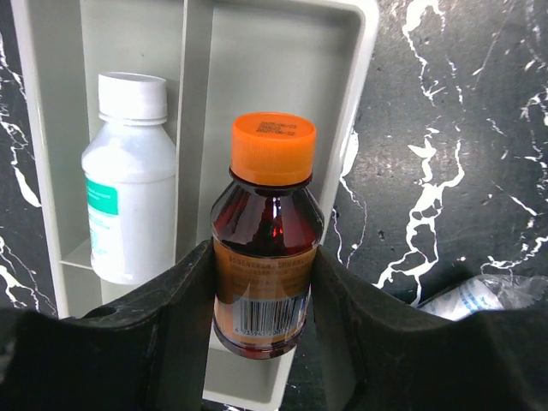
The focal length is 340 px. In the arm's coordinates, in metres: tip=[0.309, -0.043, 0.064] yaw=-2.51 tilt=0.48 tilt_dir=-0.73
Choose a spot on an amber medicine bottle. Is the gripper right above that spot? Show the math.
Amber medicine bottle: pixel (267, 218)
Where the gripper would land: (263, 250)
Gap right in the image ~ 0.005 m
Gap up in the image ~ 0.029 m
Image right, in the arm's axes = (cos(yaw), sin(yaw)) = (cos(-2.51), sin(-2.51)) = (-0.807, -0.590)
Image up, in the arm's axes = (-sin(yaw), cos(yaw)) = (0.590, -0.807)
Move = gap right * image right + gap up * image up = 0.005 * (-0.807, -0.590) + 0.029 * (0.590, -0.807) = (0.013, -0.026) m
Target = tip + move = (0.309, -0.043) + (0.013, -0.026) = (0.322, -0.069) m
Distance to move = sqrt(0.013**2 + (-0.026)**2) = 0.029 m
Lined up (within 0.02 m)? 0.029 >= 0.02, so no
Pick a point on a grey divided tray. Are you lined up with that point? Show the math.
Grey divided tray: pixel (233, 59)
Where the gripper would land: (263, 250)
Gap right in the image ~ -0.019 m
Gap up in the image ~ 0.079 m
Image right, in the arm's axes = (cos(yaw), sin(yaw)) = (cos(-2.51), sin(-2.51)) = (-0.807, -0.590)
Image up, in the arm's axes = (-sin(yaw), cos(yaw)) = (0.590, -0.807)
Move = gap right * image right + gap up * image up = -0.019 * (-0.807, -0.590) + 0.079 * (0.590, -0.807) = (0.062, -0.053) m
Target = tip + move = (0.309, -0.043) + (0.062, -0.053) = (0.371, -0.096) m
Distance to move = sqrt(0.062**2 + (-0.053)**2) = 0.082 m
Lined up (within 0.02 m)? 0.082 >= 0.02, so no
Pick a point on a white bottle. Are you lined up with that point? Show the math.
White bottle: pixel (128, 162)
Where the gripper would land: (263, 250)
Gap right in the image ~ -0.060 m
Gap up in the image ~ 0.036 m
Image right, in the arm's axes = (cos(yaw), sin(yaw)) = (cos(-2.51), sin(-2.51)) = (-0.807, -0.590)
Image up, in the arm's axes = (-sin(yaw), cos(yaw)) = (0.590, -0.807)
Move = gap right * image right + gap up * image up = -0.060 * (-0.807, -0.590) + 0.036 * (0.590, -0.807) = (0.070, 0.006) m
Target = tip + move = (0.309, -0.043) + (0.070, 0.006) = (0.379, -0.037) m
Distance to move = sqrt(0.070**2 + 0.006**2) = 0.070 m
Lined up (within 0.02 m)? 0.070 >= 0.02, so no
